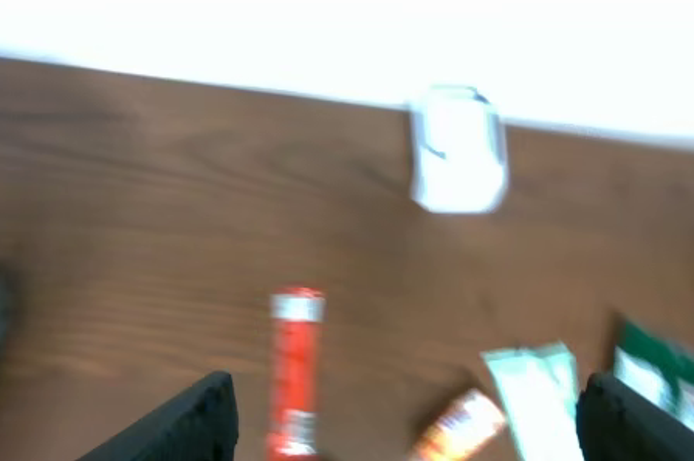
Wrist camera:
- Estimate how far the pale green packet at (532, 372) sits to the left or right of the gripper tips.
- right: 12.0 centimeters
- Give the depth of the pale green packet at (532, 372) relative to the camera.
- 48.3 centimeters
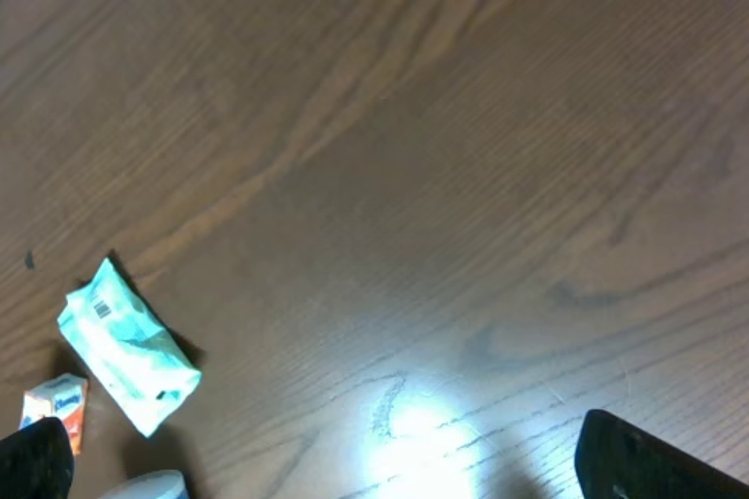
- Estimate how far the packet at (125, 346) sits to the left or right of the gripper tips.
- left: 15.7 centimeters
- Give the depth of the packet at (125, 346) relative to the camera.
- 41.0 centimeters
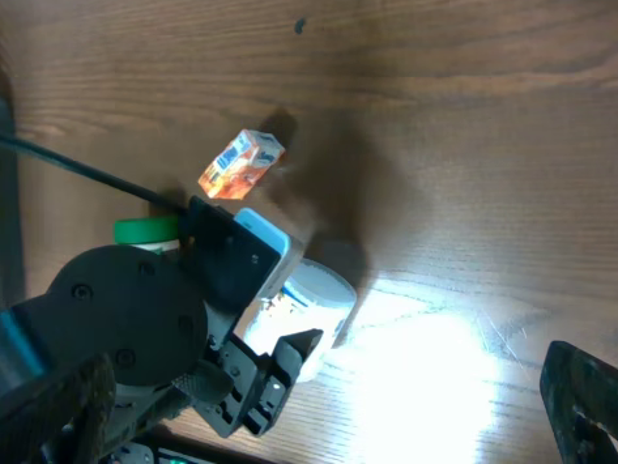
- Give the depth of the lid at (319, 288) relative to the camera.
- 37.5 centimeters
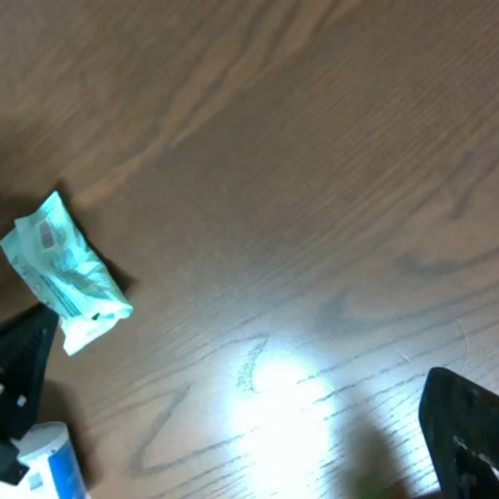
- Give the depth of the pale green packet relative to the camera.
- 39.9 centimeters
